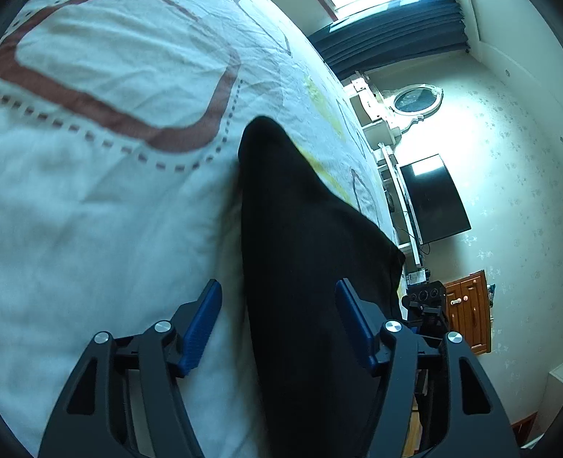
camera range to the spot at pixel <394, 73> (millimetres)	2473
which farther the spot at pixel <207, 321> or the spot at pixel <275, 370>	spot at pixel <275, 370>
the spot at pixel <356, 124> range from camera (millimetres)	1076
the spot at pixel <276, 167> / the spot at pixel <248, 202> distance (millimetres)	40
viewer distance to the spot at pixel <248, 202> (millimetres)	143
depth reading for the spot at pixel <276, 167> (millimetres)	163
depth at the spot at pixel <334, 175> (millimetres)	369
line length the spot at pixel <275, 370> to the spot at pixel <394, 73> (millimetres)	3817
